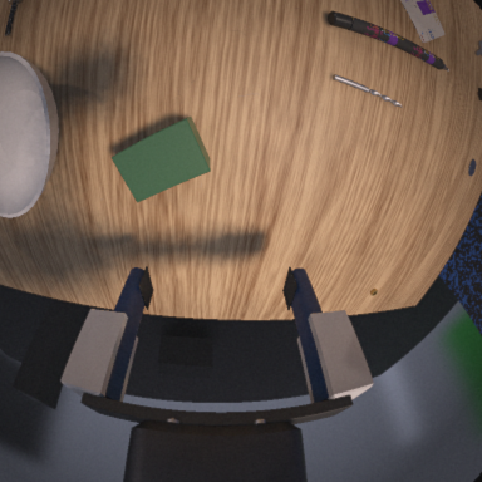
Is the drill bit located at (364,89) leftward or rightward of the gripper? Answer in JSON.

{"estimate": "right"}

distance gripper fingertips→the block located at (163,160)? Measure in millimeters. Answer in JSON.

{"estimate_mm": 84}

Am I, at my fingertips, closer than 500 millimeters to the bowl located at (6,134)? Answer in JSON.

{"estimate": true}

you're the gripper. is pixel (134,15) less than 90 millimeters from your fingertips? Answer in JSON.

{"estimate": false}

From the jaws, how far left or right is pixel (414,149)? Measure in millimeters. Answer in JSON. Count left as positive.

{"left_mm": -182}

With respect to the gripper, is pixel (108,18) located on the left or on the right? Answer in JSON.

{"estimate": "left"}

